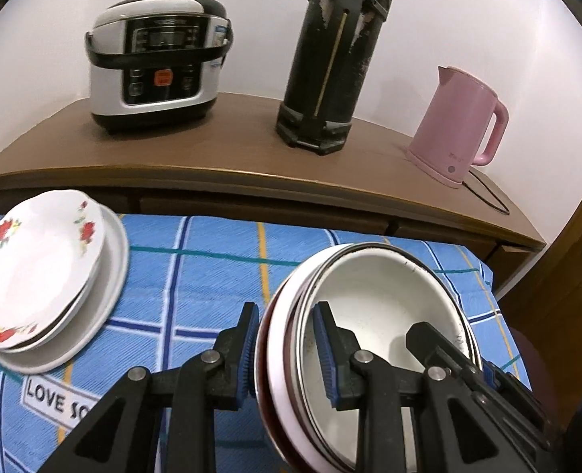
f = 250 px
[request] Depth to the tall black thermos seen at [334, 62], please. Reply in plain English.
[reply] Around 23.3 cm.
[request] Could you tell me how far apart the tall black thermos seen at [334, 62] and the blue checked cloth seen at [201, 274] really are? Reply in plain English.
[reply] About 27.0 cm, straight-line.
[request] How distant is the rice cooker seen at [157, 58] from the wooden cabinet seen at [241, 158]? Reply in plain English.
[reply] Somewhere around 16.9 cm.
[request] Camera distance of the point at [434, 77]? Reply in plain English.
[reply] Somewhere near 51.0 cm.
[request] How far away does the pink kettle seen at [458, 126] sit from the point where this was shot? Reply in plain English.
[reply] About 34.9 cm from the camera.
